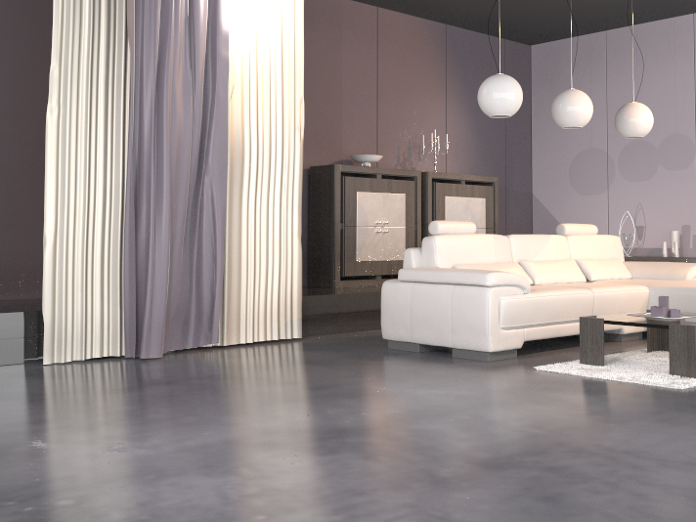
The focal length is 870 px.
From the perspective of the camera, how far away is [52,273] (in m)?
5.06

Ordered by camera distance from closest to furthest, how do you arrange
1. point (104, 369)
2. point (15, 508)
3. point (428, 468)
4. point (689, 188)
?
point (15, 508) < point (428, 468) < point (104, 369) < point (689, 188)

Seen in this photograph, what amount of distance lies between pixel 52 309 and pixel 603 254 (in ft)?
14.2

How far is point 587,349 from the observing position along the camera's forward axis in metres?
4.98

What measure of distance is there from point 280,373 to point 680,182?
5.57 meters

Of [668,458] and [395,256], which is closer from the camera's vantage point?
[668,458]

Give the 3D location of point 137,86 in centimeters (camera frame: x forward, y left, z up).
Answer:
(527, 129, 107)

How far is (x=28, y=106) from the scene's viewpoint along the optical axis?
20.0 feet

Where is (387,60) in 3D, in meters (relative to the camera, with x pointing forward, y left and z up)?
(8.42, -0.39, 1.98)

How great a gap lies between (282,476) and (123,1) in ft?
11.9

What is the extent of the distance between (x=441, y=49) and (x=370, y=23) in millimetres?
1017

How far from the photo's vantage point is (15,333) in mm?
5091

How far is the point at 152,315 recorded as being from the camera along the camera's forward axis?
530cm

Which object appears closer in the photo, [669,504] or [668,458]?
[669,504]

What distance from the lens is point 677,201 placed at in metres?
8.66

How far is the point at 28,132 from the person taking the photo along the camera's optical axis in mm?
6105

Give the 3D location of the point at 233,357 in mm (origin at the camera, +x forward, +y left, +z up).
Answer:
(5396, 704, -586)

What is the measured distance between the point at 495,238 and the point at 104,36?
2.99 metres

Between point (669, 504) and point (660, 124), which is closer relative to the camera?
point (669, 504)

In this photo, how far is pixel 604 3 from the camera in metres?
8.12

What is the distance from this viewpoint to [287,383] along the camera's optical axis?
14.5 feet

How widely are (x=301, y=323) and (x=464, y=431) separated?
3.07m

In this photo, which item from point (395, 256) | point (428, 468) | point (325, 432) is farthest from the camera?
point (395, 256)
